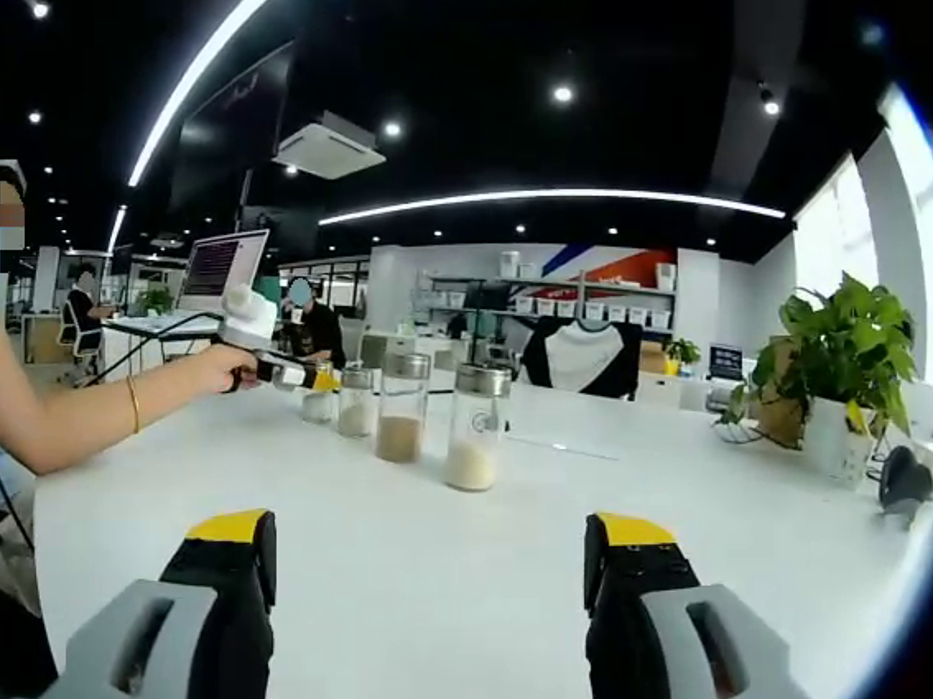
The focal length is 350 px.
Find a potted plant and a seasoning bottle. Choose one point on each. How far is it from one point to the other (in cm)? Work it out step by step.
Potted plant: pixel (682, 352), depth ≈ 245.5 cm
Seasoning bottle: pixel (484, 387), depth ≈ 31.7 cm
Gap in the image plane ≈ 216.4 cm
Depth gap = 245.5 - 31.7 = 213.8 cm
Distance = sqrt(gap in the image plane^2 + depth gap^2) = sqrt(216.4^2 + 213.8^2) = 304.2 cm
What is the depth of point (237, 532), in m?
0.085
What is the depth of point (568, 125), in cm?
245.8
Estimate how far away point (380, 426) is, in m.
0.394
